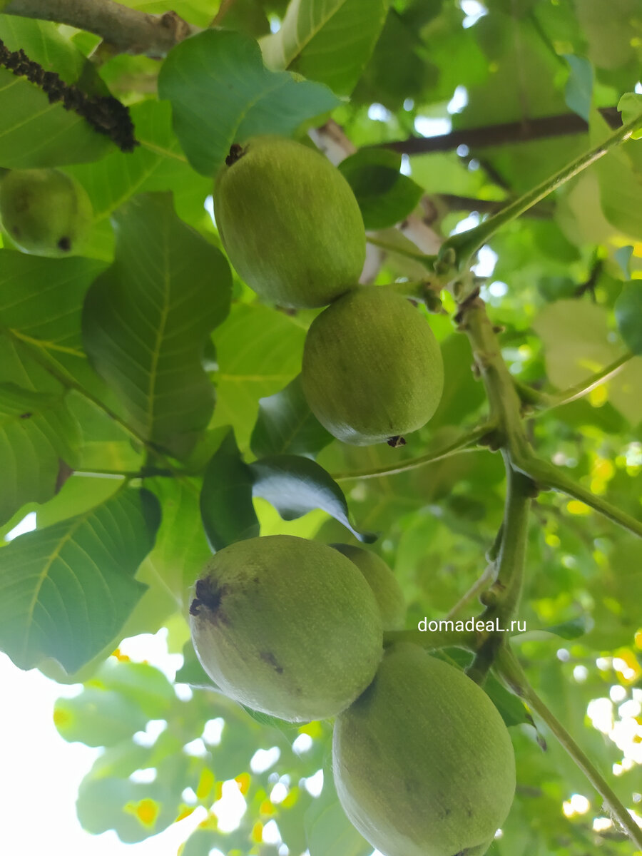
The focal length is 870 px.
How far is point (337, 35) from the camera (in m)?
0.323
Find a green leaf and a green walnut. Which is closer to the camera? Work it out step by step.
Green leaf: pixel (157, 322), depth: about 31.8 cm
Green walnut: pixel (286, 628), depth: about 24.4 cm
Compare the depths: 24.4 < 31.8
Closer to the camera: green walnut
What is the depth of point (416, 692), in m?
0.254
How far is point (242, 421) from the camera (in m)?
0.394
